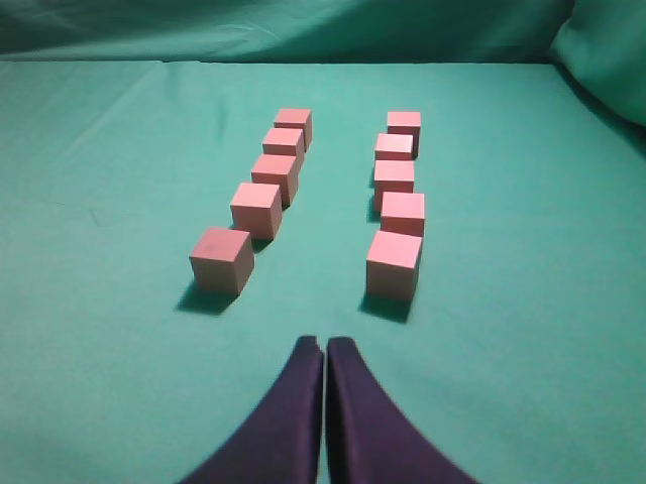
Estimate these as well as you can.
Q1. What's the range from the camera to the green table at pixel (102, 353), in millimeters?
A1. 284 mm

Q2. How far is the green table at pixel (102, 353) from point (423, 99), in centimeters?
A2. 42.3 cm

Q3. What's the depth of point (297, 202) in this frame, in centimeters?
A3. 40.1 cm

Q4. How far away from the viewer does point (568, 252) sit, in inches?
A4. 13.3 in

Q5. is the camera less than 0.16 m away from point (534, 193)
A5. no

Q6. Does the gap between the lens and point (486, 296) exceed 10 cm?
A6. yes

